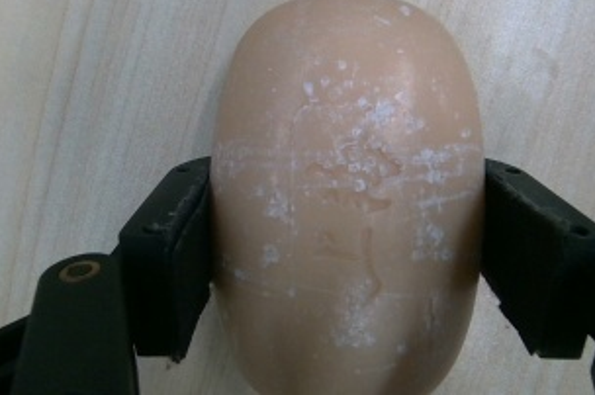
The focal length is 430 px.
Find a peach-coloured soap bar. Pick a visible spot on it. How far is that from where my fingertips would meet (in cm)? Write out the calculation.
Where the fingertips would meet: pixel (341, 188), depth ≈ 11.4 cm
Peach-coloured soap bar: pixel (347, 180), depth ≈ 7.1 cm
Forward = object depth - fingertip depth = 7.1 - 11.4 = -4.3 cm
Right of the fingertips ≈ -0.3 cm
Down from the fingertips ≈ -0.4 cm
Straight-line distance = √(forward² + right² + down²) = √((-4.3)² + (-0.3)² + (-0.4)²) = 4.3 cm
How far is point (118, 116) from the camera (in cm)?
10.7
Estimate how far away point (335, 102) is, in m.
0.072
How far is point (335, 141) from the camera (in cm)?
7.1
